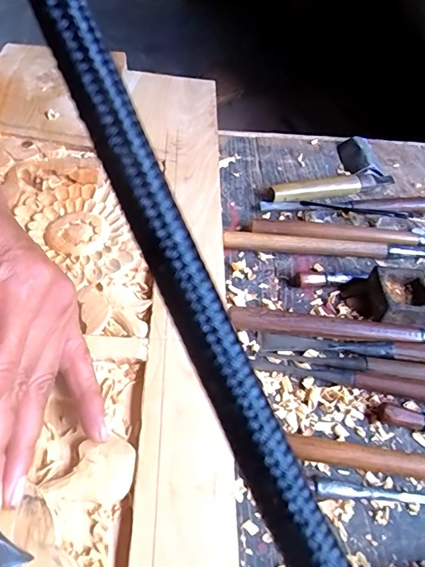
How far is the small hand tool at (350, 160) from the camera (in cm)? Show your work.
Opposite edges: (264, 194), (376, 159)
Physical size across the view ≈ 13.3 cm
Size in the image = √((376 - 264)² + (194 - 159)²) = 117 px
Focal length ≈ 440 px
Distance = focal length × physical size / size in the image = 440 × 13.3 / 117 = 50.0 cm
